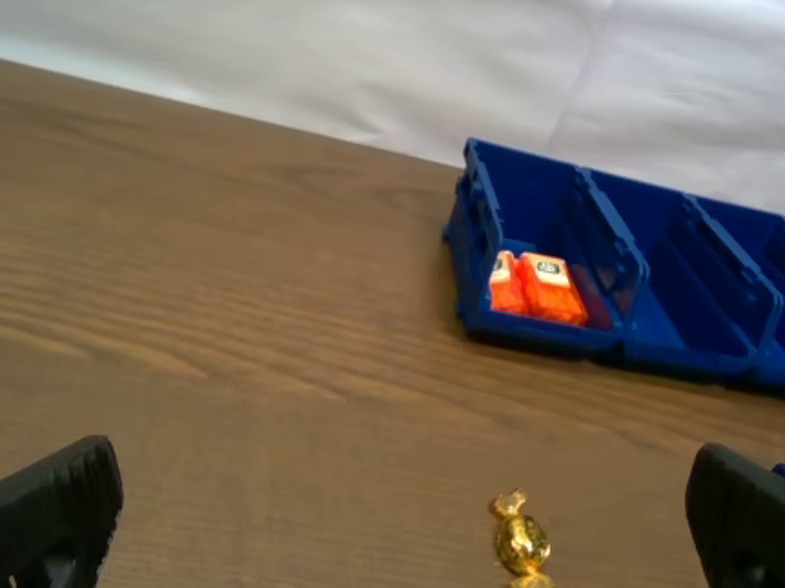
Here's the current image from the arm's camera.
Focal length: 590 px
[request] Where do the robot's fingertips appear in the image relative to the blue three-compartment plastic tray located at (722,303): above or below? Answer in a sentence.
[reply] The robot's fingertips appear below the blue three-compartment plastic tray located at (722,303) in the image.
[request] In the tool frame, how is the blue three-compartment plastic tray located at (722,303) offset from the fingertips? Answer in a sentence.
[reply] You'd move 21.8 cm to the right, 14.2 cm down and 30.9 cm forward.
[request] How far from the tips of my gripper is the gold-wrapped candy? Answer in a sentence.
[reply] It's 20.3 cm.
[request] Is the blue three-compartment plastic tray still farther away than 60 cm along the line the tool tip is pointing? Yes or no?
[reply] No
